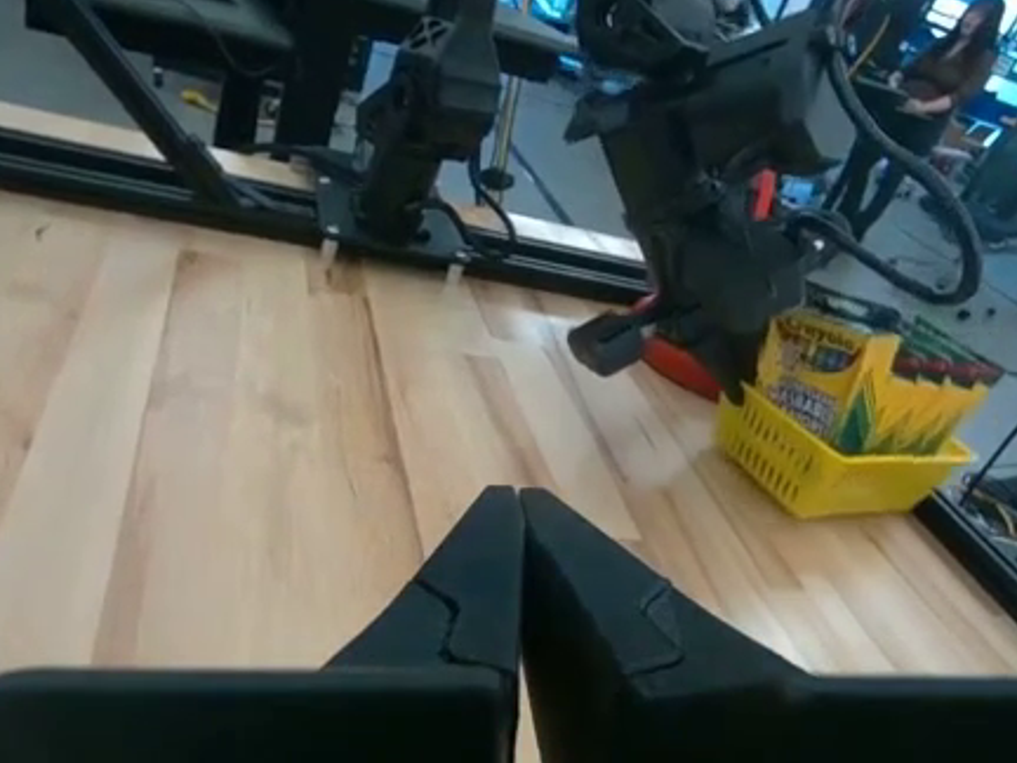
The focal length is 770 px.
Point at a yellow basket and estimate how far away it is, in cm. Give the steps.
Pixel: (825, 483)
Edge pixels: (715, 438), (928, 491)
Span in the image = √((928 - 715)² + (491 - 438)²) = 219 px
True span ≈ 15.2 cm
Distance = focal length · true span / span in the image = 770 · 15.2 / 219 = 53.4 cm
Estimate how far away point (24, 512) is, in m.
0.323
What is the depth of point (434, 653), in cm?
6.2
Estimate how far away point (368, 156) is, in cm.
65.3
